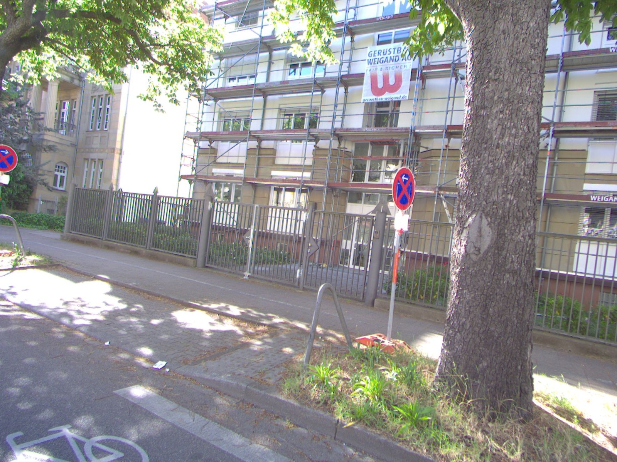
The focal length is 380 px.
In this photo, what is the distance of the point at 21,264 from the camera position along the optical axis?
351 inches

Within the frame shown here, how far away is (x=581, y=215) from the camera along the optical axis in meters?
11.3

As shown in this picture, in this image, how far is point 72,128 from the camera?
1052 inches

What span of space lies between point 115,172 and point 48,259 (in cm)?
1602

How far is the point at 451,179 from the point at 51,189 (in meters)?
23.7

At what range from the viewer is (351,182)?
53.9ft

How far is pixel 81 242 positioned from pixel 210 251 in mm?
6109

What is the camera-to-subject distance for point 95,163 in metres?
25.8

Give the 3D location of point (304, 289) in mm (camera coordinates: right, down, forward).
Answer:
(-93, 1413, 9517)

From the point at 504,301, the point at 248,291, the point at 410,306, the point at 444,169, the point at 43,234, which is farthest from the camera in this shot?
the point at 43,234

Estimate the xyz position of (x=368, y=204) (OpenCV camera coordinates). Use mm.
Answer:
(2623, -1126, 16502)

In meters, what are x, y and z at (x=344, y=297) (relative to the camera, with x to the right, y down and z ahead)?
(0.89, 1.53, 9.07)

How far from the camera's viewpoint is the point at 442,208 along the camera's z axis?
13.4m

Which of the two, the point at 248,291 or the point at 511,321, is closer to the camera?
the point at 511,321

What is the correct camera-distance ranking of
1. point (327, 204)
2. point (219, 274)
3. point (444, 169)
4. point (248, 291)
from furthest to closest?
point (327, 204), point (444, 169), point (219, 274), point (248, 291)

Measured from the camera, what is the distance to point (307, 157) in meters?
16.9

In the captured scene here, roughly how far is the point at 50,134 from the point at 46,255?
18780mm

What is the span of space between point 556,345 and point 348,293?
4651 mm

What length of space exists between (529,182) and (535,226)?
0.37m

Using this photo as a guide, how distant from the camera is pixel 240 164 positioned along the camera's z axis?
18.6m

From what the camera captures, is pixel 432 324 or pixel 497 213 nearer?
pixel 497 213

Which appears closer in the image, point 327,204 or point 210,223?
point 210,223

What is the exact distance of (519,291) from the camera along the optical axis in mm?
3068
